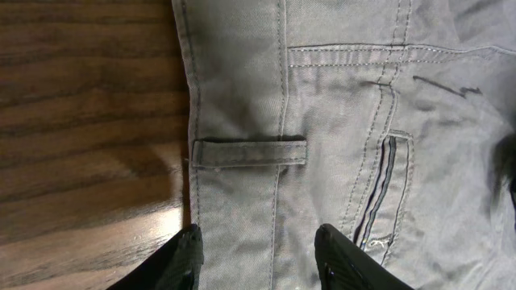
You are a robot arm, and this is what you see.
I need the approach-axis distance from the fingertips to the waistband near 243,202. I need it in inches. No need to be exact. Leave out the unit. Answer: 1
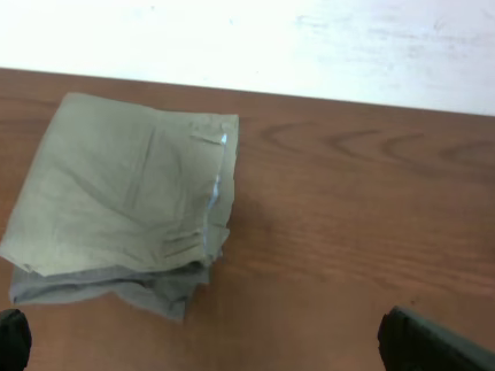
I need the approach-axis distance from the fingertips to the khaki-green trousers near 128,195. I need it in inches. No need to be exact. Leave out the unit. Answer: 15
